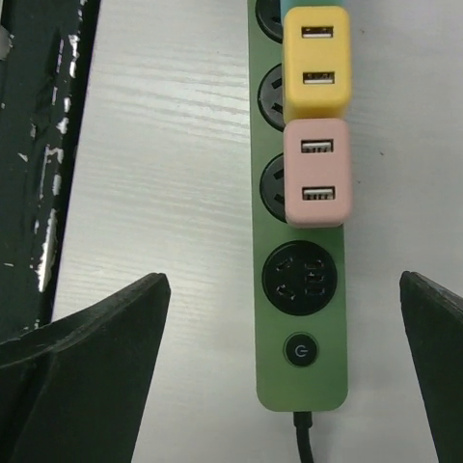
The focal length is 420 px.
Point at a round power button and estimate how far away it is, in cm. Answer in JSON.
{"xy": [300, 350], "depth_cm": 20.2}
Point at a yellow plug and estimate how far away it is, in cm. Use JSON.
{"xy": [317, 59], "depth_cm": 15.9}
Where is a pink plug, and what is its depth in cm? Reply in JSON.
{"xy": [317, 172], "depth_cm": 15.7}
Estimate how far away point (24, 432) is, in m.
0.069
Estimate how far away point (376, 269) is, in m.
0.233
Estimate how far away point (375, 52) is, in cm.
23.5
